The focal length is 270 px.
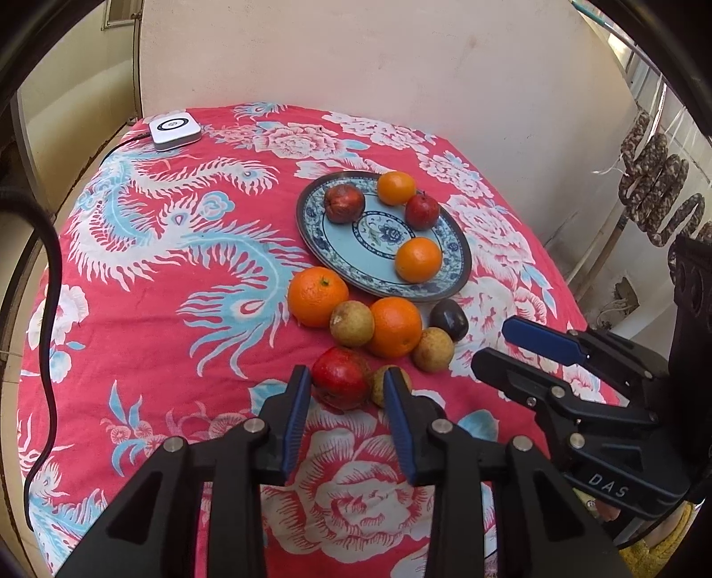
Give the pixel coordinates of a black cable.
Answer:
(53,276)

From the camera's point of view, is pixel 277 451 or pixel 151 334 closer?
pixel 277 451

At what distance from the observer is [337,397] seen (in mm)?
123

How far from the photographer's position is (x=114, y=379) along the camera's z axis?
108mm

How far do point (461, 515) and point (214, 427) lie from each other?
11.6 cm

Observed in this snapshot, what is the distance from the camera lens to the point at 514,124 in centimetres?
42.6

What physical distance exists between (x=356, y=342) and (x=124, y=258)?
0.568ft

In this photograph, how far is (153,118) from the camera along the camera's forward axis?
10.43 inches

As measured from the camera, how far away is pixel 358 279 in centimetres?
17.5

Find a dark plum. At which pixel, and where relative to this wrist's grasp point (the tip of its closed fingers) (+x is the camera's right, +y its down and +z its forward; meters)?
(449, 319), offset (0.066, -0.026, 0.032)

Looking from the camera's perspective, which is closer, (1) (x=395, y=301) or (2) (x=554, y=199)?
(1) (x=395, y=301)

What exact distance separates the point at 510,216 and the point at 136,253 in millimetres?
440

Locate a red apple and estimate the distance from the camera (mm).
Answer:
[340, 378], 121 mm

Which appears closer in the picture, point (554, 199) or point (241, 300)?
point (241, 300)

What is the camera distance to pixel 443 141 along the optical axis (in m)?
0.444

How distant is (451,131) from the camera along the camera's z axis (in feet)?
1.433

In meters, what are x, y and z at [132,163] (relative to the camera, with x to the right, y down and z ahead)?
(-0.233, -0.156, 0.202)

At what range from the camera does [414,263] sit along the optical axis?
17.6 cm

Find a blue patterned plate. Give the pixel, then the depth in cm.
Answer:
(307, 214), 19.7 cm

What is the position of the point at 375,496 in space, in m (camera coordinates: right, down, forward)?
(0.016, 0.098, 0.114)

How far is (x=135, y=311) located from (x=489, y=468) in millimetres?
192
